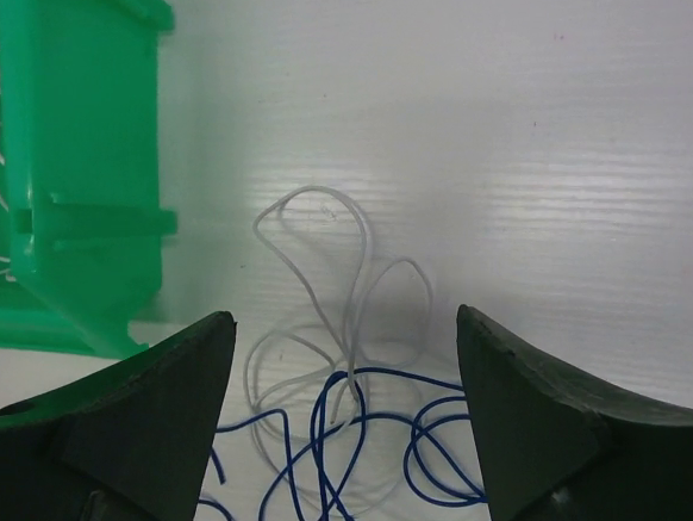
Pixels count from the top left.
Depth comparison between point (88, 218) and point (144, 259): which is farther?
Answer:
point (144, 259)
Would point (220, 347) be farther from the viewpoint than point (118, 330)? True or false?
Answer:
false
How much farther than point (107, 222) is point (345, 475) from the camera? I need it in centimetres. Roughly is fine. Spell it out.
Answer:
four centimetres
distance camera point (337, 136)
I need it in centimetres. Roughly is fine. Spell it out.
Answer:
twenty centimetres
